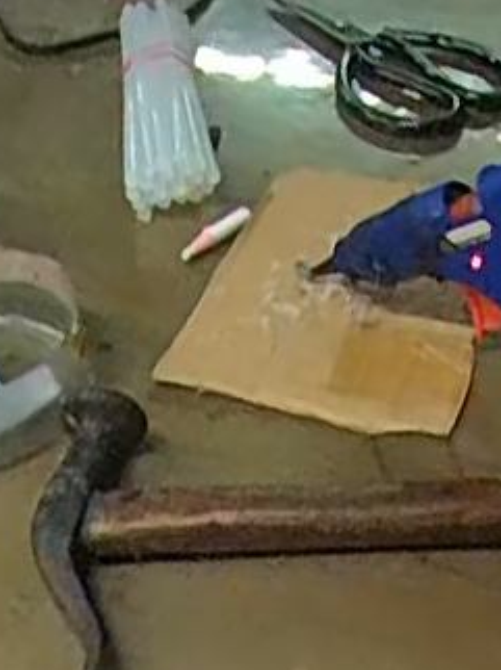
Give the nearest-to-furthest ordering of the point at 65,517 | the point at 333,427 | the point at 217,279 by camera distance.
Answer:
1. the point at 65,517
2. the point at 333,427
3. the point at 217,279

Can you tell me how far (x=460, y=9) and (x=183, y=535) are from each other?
45.7 cm

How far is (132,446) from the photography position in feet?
1.511

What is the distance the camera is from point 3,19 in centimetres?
78.6

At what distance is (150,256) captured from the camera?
1.902 feet

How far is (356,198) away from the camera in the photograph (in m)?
0.594

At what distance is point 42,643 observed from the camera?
1.345 ft

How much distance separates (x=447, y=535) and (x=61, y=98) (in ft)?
1.224

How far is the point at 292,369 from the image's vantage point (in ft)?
1.629

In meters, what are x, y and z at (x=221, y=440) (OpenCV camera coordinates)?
(-0.012, 0.043, 0.487)

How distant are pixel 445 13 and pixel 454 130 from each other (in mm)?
142

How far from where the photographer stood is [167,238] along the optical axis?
0.589m

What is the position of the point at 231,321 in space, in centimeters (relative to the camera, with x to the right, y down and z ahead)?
(-0.8, -0.6, 52.2)

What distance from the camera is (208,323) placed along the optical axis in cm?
52.0

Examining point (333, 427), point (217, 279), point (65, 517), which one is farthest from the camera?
point (217, 279)

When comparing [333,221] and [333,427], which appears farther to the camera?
[333,221]

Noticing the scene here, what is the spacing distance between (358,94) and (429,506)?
0.318 metres

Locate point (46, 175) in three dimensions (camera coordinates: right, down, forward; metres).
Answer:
(-0.105, -0.083, 0.629)

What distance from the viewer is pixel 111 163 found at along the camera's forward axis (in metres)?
0.612

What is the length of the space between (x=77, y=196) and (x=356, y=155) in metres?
0.151

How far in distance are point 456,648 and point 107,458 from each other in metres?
0.148
